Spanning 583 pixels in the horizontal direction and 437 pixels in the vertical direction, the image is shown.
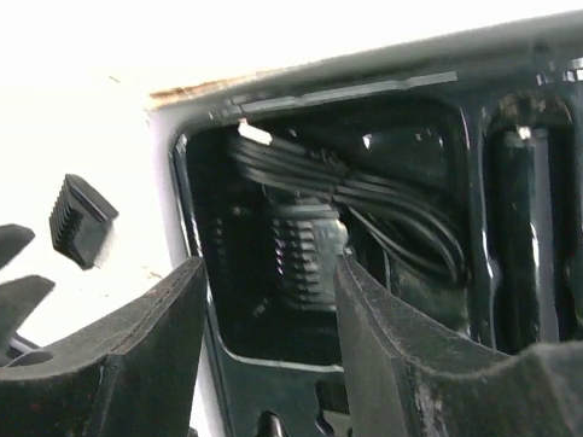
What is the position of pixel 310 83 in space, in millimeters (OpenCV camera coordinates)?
(6, -42, 148)

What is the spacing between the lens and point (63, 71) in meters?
0.265

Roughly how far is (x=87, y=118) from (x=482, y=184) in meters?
0.222

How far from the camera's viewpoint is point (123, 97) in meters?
0.251

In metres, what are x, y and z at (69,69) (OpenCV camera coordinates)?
(-0.126, -0.084, 0.263)

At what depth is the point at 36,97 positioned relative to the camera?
28.2 centimetres

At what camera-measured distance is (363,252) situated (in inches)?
6.42

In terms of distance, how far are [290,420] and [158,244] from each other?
5.02 inches

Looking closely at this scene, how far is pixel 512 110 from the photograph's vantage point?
127mm

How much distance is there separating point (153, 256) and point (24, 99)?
12.8 cm

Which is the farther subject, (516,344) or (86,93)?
(86,93)

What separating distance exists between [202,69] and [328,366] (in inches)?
5.75

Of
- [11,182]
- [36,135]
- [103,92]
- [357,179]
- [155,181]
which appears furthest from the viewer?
[11,182]

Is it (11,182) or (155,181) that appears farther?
(11,182)

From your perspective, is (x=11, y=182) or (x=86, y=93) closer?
(x=86, y=93)

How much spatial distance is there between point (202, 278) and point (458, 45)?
0.310 ft

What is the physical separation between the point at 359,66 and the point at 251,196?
0.064 metres

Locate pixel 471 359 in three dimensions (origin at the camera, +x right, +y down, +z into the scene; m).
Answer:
(0.027, 0.021, 0.071)

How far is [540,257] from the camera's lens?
13.5 centimetres

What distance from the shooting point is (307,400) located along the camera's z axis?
0.601ft

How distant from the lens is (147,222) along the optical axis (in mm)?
268

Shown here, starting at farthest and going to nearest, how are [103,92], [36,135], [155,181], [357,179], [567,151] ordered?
[36,135]
[103,92]
[155,181]
[357,179]
[567,151]

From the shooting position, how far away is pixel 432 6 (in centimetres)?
17.1
